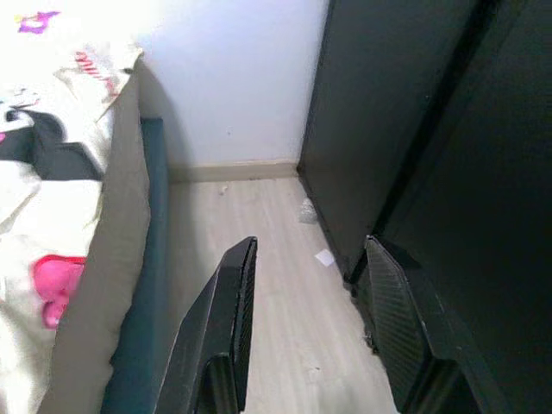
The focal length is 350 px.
The z-distance from the camera to the point at (129, 212) is 52.3 cm.
A straight line from the point at (183, 66) to the point at (40, 71) would be 37.0 cm long.
The range from the camera to the point at (183, 66) is 84.0 cm.
The point at (245, 291) lies at a distance from the point at (101, 190) of about 38.3 cm.
Between the point at (245, 291) and the point at (101, 190), the nearer to the camera turns out to be the point at (245, 291).
